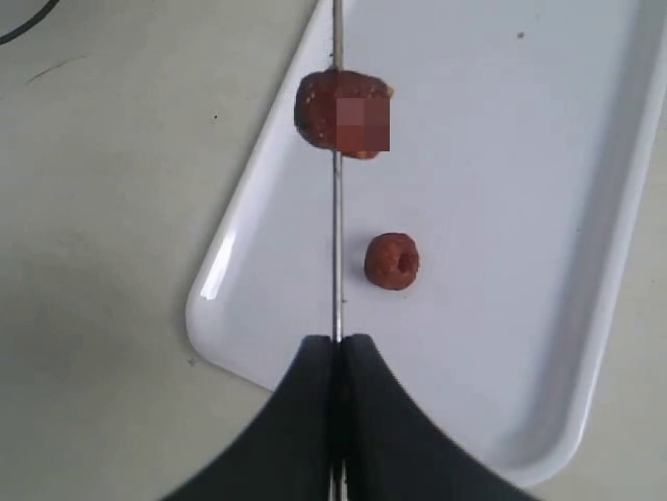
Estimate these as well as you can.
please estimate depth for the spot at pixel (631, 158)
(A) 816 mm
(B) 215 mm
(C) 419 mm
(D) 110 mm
B
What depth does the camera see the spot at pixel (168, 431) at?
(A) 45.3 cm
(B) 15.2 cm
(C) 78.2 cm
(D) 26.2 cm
D
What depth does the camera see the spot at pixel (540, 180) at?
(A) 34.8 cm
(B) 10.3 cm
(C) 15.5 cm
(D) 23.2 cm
D
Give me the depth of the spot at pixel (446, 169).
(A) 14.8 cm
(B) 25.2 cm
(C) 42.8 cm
B
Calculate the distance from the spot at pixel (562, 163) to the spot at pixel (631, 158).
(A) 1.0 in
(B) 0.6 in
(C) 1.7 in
A
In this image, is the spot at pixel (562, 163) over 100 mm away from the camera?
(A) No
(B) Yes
B
